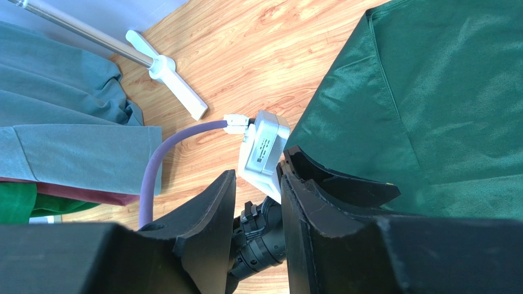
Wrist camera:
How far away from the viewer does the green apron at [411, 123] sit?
0.323 metres.
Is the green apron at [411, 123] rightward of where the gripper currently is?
Yes.
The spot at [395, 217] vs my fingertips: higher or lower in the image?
Lower.
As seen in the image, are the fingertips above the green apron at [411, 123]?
No.
